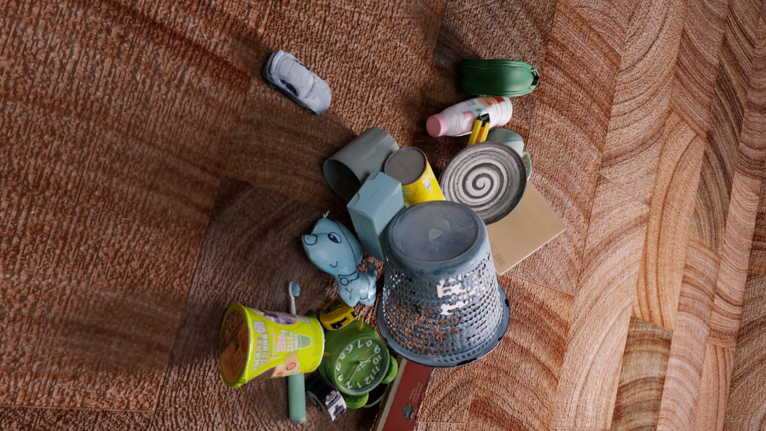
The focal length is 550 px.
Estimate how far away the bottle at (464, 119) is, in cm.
105.5
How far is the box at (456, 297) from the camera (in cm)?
106.2
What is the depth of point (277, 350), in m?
0.72
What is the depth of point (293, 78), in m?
0.81
